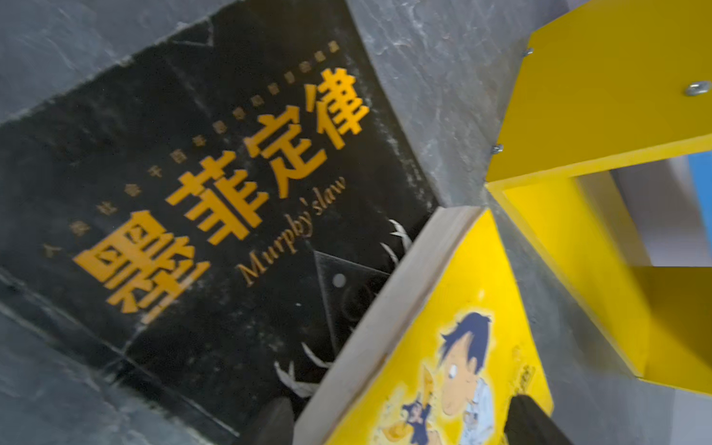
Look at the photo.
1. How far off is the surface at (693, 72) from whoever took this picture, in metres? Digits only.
0.177
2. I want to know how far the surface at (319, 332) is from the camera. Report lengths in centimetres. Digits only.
14.4
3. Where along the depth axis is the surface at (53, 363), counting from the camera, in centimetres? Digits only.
12.4
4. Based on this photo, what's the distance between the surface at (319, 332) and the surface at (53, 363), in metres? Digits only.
0.090
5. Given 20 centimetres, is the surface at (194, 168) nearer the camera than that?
yes
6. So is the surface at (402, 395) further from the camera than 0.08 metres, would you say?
yes
